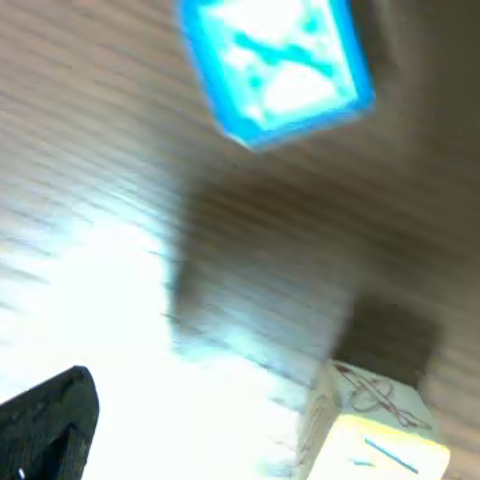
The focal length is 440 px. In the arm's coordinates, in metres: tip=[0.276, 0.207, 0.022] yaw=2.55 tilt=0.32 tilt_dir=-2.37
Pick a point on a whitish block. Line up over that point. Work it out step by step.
Whitish block: at (372, 423)
Going straight down, the gripper lands at: (298, 348)
Offset right in the picture ~ 0.016 m
Offset up in the picture ~ -0.007 m
Picture right, in the arm's axes = (cos(yaw), sin(yaw)) = (cos(2.55), sin(2.55)) = (-0.830, 0.558)
Picture up, in the arm's axes = (-sin(yaw), cos(yaw)) = (-0.558, -0.830)
Move = offset right * picture right + offset up * picture up = 0.016 * (-0.830, 0.558) + (-0.007) * (-0.558, -0.830) = (-0.009, 0.015) m
New position = tip + move = (0.276, 0.207) + (-0.009, 0.015) = (0.267, 0.222) m
Length of the move = sqrt((-0.009)**2 + 0.015**2) = 0.017 m
Already lined up (within 0.02 m)? 0.017 < 0.02, so yes
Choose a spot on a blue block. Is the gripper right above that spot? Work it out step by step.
Blue block: at (277, 68)
Going straight down, the gripper lands at: (298, 348)
Offset right in the picture ~ -0.005 m
Offset up in the picture ~ 0.070 m
Picture right, in the arm's axes = (cos(yaw), sin(yaw)) = (cos(2.55), sin(2.55)) = (-0.830, 0.558)
Picture up, in the arm's axes = (-sin(yaw), cos(yaw)) = (-0.558, -0.830)
Move = offset right * picture right + offset up * picture up = -0.005 * (-0.830, 0.558) + 0.070 * (-0.558, -0.830) = (-0.035, -0.061) m
New position = tip + move = (0.276, 0.207) + (-0.035, -0.061) = (0.241, 0.146) m
Length of the move = sqrt((-0.035)**2 + (-0.061)**2) = 0.070 m
Lined up (within 0.02 m)? 0.070 >= 0.02, so no
